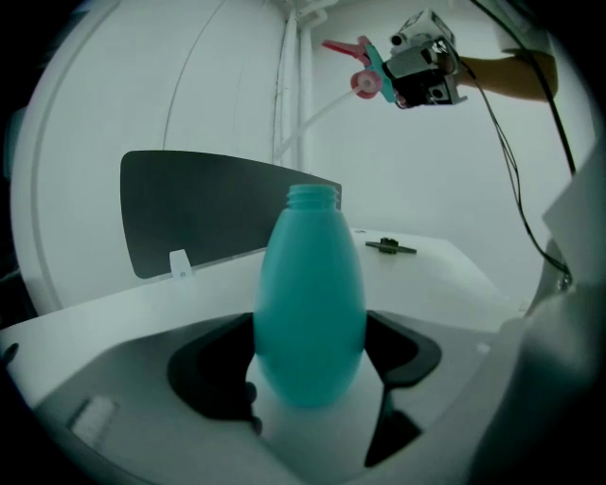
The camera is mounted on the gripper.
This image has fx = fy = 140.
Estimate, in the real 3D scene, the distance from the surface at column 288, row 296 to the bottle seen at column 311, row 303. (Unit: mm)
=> 12 millimetres
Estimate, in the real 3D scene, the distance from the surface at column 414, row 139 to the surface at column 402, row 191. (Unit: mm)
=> 309 millimetres
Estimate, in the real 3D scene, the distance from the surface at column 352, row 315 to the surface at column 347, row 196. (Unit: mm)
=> 855 millimetres
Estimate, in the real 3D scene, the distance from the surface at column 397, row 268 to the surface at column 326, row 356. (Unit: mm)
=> 302 millimetres
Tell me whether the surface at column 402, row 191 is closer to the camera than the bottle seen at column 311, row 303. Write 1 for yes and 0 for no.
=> 0
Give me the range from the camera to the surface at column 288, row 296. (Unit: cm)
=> 7.1 centimetres
